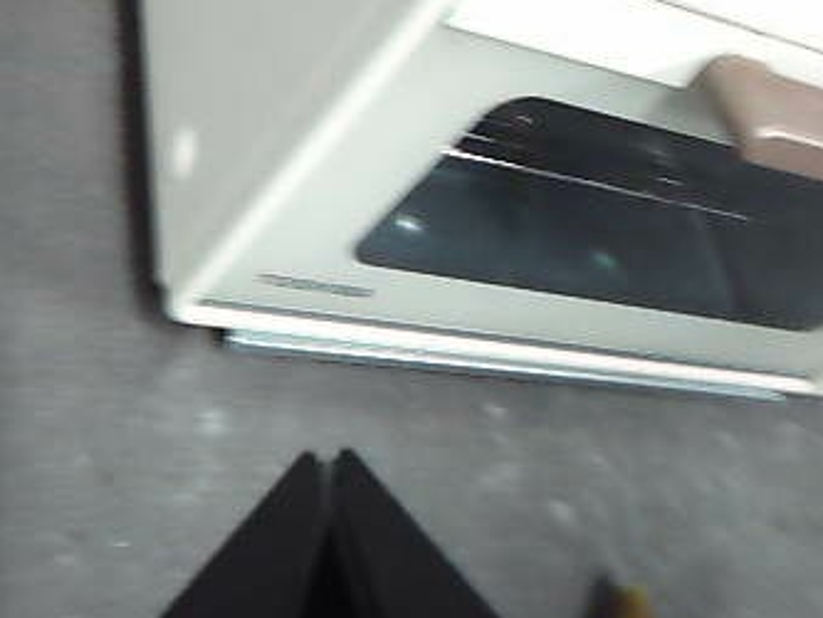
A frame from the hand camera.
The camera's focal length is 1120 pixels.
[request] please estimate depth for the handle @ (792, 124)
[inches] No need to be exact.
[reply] 11
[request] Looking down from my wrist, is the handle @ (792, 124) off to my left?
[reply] No
